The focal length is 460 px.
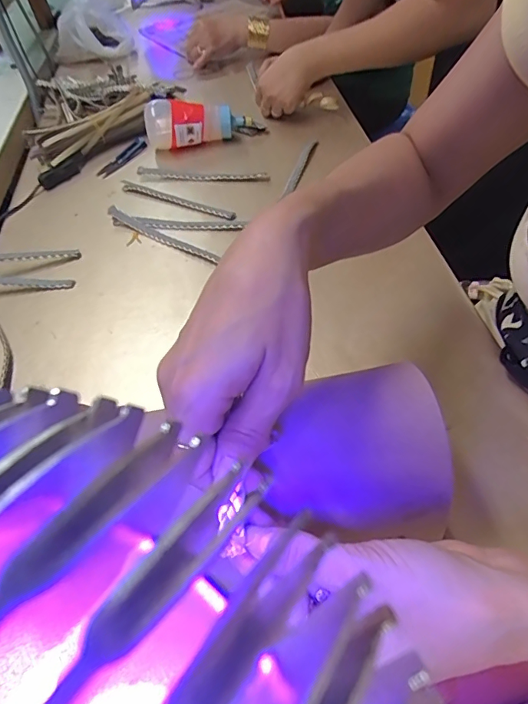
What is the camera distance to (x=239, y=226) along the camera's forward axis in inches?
22.11

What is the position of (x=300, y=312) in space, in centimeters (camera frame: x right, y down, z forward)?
(1.6, -1.8, 20.6)

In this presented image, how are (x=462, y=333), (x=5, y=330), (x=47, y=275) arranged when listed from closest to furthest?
(x=462, y=333)
(x=5, y=330)
(x=47, y=275)

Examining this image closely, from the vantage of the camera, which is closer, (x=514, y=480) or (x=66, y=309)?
(x=514, y=480)

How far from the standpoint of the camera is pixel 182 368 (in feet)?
0.66

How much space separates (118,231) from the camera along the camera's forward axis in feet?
1.93

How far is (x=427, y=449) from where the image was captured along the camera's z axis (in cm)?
25.3

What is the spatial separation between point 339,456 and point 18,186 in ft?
2.12

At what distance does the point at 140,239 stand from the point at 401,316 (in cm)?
32.7

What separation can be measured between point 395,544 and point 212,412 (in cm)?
9.3

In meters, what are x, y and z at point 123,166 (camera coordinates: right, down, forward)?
(-0.209, -0.275, 0.684)

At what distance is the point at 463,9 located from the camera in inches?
21.22

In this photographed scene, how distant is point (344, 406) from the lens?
26.1 centimetres

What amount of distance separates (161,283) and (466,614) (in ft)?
1.43

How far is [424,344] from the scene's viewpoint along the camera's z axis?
424 millimetres

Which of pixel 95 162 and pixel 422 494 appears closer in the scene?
pixel 422 494

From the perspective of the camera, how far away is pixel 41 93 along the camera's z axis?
34.24 inches

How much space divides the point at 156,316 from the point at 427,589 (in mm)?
380

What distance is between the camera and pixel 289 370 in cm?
20.3

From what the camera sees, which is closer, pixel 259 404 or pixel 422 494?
pixel 259 404

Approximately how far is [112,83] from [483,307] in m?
0.71

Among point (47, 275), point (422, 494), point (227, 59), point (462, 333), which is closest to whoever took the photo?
point (422, 494)

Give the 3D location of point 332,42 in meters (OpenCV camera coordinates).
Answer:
(0.097, -0.437, 0.650)
